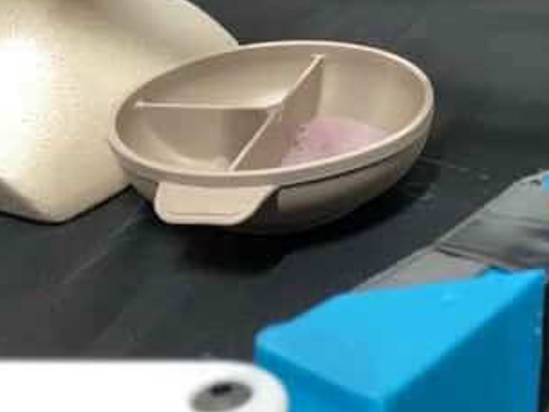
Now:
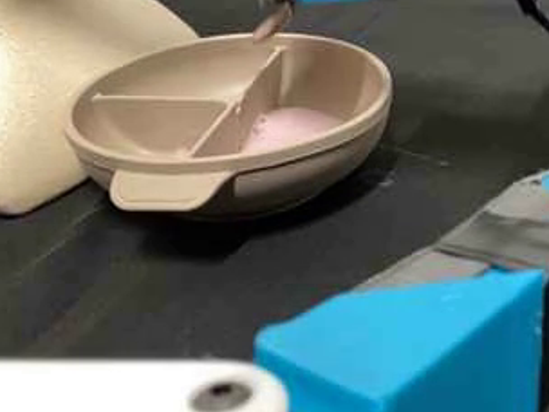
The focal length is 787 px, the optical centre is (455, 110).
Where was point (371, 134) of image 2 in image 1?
[413, 148]
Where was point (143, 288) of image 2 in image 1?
[185, 300]
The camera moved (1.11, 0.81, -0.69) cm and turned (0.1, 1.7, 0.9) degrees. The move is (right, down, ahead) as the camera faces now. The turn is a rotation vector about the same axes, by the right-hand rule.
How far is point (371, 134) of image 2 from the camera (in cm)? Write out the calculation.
Same point in image 1: (413, 148)
Lens distortion: small
Corrected for the turn = (413, 148) rotated by (-0.1, -1.7, -0.9) degrees = (390, 150)
Shift in x = 390 - 371 = 19 px
Pixels from centre = 390 - 455 = -65 px
Depth = (focal length × move right - pixels from centre × move ahead) / shift = (787 × 1.11 - (-65) × (-0.69)) / 19 = (873.57 - 44.85) / 19 = 828.72 / 19 = 43.6 cm
